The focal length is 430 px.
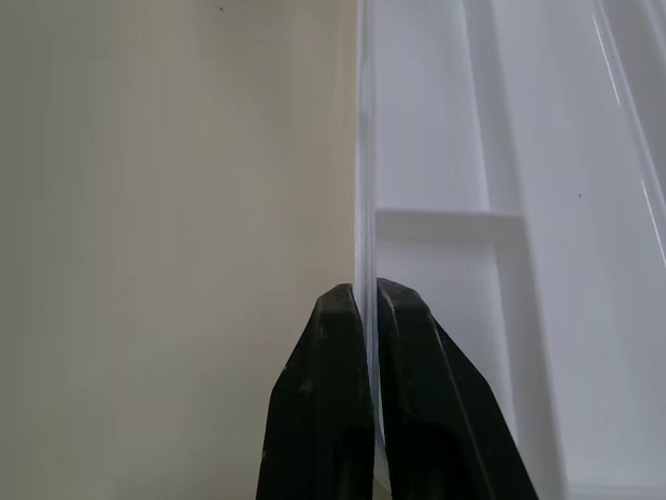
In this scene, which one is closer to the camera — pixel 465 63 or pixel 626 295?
pixel 626 295

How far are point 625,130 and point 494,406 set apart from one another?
4.57 inches

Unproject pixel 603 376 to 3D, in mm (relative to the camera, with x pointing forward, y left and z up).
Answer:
(108, -68, -32)

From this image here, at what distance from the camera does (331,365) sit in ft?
0.217

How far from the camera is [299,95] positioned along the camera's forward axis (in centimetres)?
14.2

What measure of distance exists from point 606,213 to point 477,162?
0.040 m

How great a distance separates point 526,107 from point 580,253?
0.049m

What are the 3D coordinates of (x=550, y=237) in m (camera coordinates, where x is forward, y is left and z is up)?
(0.120, -0.061, 0.003)

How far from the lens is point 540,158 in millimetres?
129

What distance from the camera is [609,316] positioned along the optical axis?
0.373ft

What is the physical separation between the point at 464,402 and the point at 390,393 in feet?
0.041

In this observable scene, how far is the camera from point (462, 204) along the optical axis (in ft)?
0.395

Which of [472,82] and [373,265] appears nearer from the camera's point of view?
[373,265]

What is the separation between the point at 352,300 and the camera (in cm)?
8.2

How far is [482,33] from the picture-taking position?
0.143 meters

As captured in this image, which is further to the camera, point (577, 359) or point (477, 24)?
point (477, 24)

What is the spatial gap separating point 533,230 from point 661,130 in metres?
0.057

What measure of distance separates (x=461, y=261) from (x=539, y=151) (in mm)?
46

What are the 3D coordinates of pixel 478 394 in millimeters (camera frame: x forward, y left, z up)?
(64, -22, -22)

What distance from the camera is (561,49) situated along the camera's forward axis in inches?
5.64

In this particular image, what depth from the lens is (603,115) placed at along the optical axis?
0.136m
